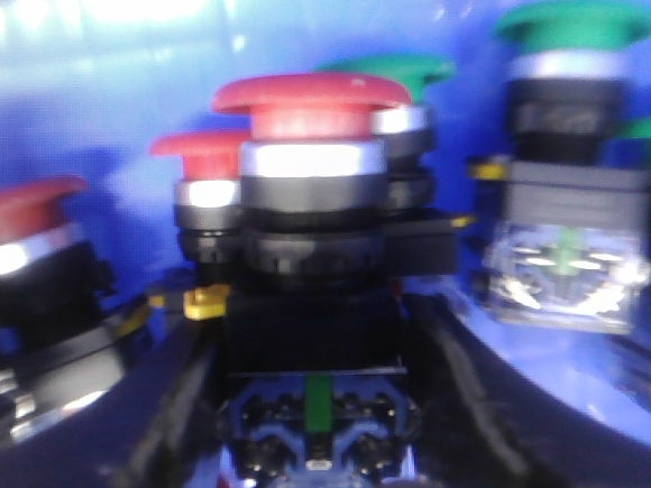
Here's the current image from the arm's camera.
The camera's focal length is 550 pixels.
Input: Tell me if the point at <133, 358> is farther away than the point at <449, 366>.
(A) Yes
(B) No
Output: (A)
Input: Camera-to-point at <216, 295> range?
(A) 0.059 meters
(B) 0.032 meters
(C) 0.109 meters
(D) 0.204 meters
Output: (C)
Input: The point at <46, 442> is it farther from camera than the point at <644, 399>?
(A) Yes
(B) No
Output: (B)
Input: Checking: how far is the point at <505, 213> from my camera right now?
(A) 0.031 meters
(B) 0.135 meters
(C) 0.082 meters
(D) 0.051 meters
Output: (B)
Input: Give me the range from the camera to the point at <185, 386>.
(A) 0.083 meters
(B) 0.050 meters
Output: (A)
